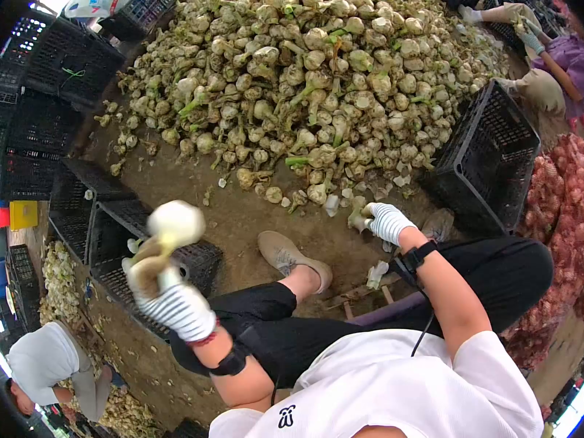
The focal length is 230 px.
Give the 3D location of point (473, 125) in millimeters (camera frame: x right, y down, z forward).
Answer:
(466, -244, 402)

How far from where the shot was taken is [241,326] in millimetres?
298

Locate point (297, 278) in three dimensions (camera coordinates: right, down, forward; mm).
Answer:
(13, 154, 571)

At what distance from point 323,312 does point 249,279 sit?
0.867ft

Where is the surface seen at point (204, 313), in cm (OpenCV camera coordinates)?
(-11.6, 12.4, 26.2)

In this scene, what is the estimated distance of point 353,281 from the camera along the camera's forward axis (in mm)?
668

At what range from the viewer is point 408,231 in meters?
0.375

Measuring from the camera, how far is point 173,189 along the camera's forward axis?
74.9cm

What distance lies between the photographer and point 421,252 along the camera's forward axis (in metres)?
0.345

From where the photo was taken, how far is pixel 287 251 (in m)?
0.634

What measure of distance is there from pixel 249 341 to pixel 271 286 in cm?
20.7

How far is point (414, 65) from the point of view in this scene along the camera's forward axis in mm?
446

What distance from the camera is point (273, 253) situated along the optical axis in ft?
2.131

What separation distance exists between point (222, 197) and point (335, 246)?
1.294 ft

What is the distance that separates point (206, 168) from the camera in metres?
0.717

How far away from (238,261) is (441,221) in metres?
0.661

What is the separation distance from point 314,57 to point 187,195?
23.63 inches

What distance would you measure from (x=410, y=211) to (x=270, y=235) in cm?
45.4
